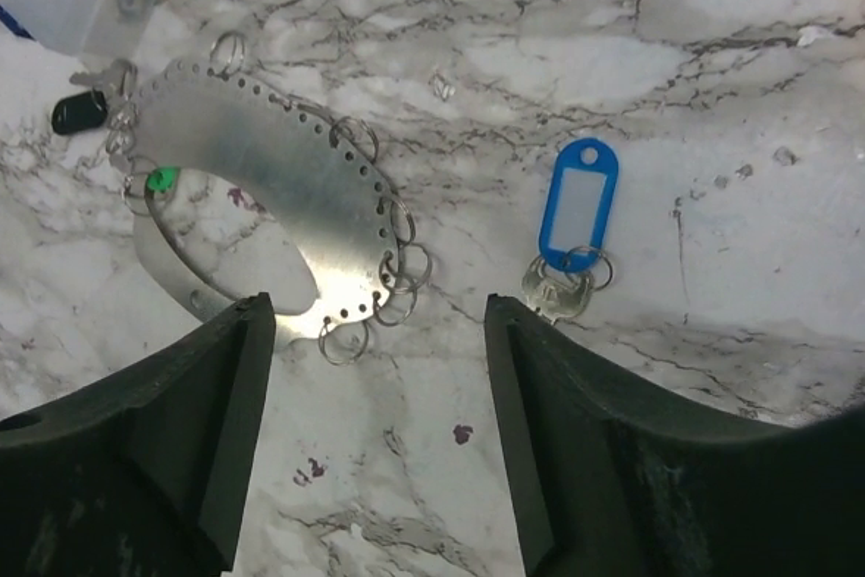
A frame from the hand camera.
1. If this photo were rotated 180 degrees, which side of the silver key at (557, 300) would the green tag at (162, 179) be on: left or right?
Right.
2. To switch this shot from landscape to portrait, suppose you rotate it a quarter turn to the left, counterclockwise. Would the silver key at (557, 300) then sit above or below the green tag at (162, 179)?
Above.
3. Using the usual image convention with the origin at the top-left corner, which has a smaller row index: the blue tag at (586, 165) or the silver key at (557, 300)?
The blue tag.
